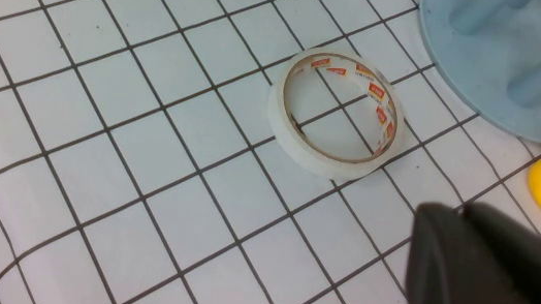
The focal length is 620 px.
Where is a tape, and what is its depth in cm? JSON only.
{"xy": [349, 67], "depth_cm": 45.6}
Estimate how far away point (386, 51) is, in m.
0.48
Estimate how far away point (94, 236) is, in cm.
35.9
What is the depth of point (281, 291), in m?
0.37
